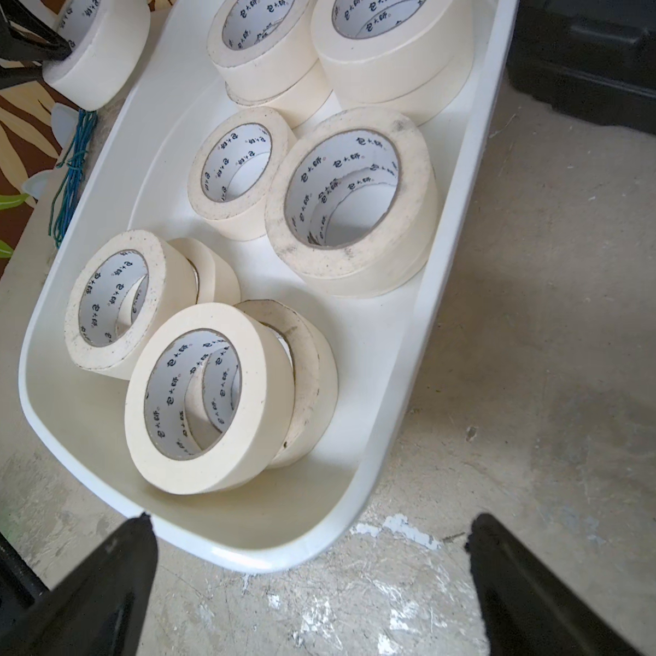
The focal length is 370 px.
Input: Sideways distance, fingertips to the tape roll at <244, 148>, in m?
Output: Left 0.067 metres.
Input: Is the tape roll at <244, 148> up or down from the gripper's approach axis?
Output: Up.
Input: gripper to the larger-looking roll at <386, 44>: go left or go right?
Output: Right.
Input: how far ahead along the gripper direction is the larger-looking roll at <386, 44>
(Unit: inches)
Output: 9.9 inches.
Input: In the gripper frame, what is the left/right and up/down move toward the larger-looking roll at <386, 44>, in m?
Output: Right 0.054 metres, up 0.138 metres.
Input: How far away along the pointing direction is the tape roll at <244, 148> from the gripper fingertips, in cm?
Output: 35.4 centimetres.
